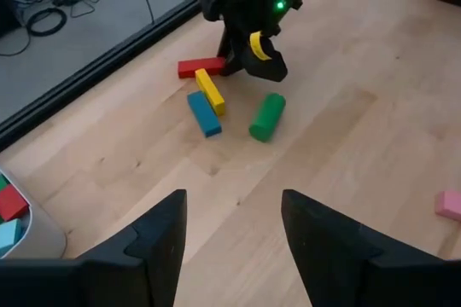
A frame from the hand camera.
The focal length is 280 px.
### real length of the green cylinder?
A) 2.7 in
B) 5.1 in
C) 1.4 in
A) 2.7 in

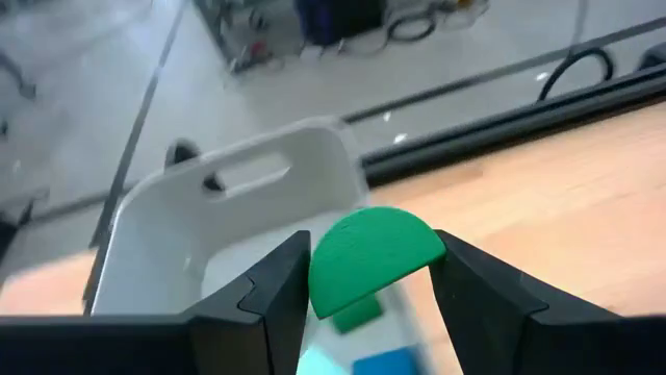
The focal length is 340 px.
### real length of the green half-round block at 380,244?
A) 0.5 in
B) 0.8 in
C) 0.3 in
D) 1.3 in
D) 1.3 in

